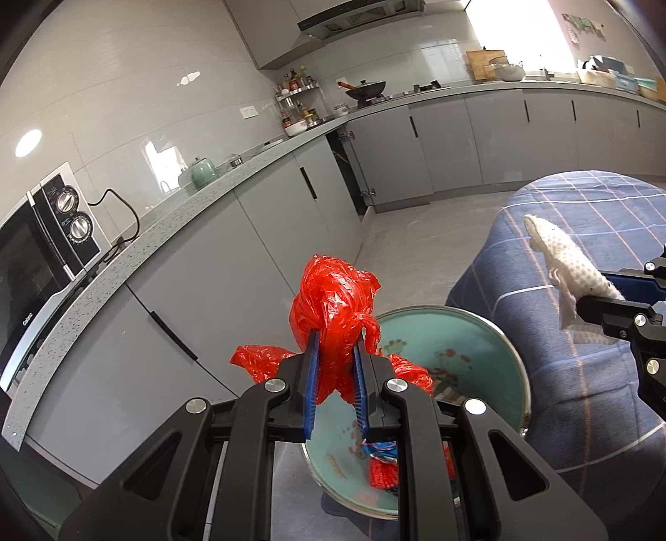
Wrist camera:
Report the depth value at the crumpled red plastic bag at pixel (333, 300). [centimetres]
11.7 cm

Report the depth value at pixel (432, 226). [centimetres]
150.8 cm

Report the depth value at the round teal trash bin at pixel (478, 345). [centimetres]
23.8 cm

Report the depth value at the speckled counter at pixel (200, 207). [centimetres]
52.1 cm

